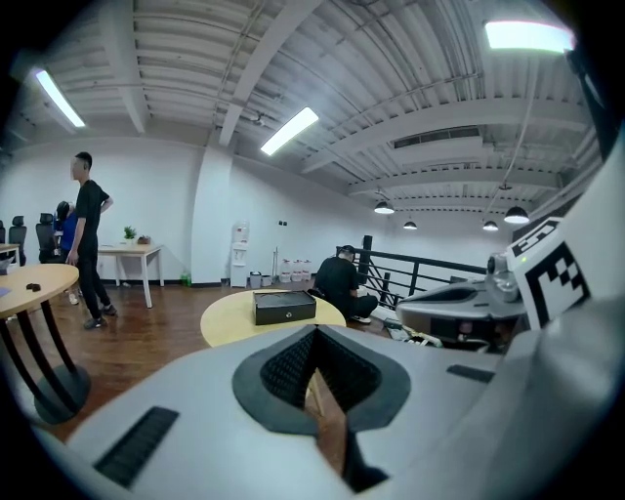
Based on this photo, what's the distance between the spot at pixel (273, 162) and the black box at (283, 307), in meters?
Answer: approx. 3.44 metres
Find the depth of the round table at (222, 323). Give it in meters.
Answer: approx. 0.46 metres
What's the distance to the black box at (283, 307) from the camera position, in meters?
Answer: approx. 0.53 metres
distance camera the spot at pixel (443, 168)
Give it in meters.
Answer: approx. 2.47 metres
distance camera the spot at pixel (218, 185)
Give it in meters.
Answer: approx. 2.28 metres
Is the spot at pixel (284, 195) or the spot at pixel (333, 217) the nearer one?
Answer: the spot at pixel (284, 195)
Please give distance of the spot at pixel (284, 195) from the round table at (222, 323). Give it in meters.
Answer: approx. 3.30 metres
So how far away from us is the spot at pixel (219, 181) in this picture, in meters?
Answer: approx. 2.27 metres
